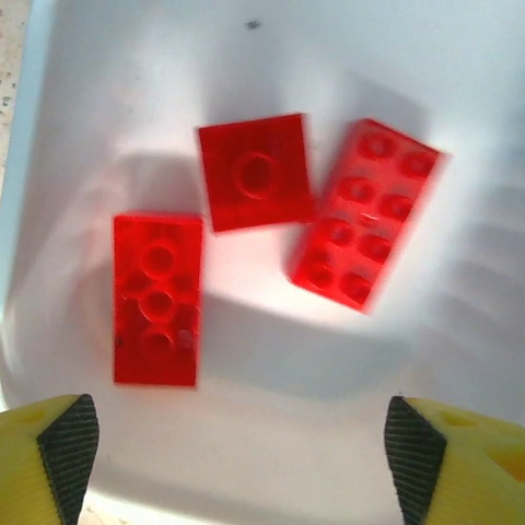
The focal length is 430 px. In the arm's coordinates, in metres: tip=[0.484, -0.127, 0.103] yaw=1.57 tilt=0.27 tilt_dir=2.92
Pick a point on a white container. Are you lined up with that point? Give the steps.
White container: at (498, 98)
Where the gripper would land: (229, 301)
Error right in the image: about 0.101 m
Error up in the image: about 0.080 m
Image right, in the arm's axes = (cos(yaw), sin(yaw)) = (cos(1.57), sin(1.57)) = (0.001, 1.000)
Image up, in the arm's axes = (-sin(yaw), cos(yaw)) = (-1.000, 0.001)
Move = error right * image right + error up * image up = 0.101 * (0.001, 1.000) + 0.080 * (-1.000, 0.001) = (-0.080, 0.101) m
Goal = tip + move = (0.484, -0.127) + (-0.080, 0.101) = (0.404, -0.026) m
Length of the move = sqrt((-0.080)^2 + 0.101^2) = 0.129 m
Lined up (within 0.02 m)? 0.129 >= 0.02, so no
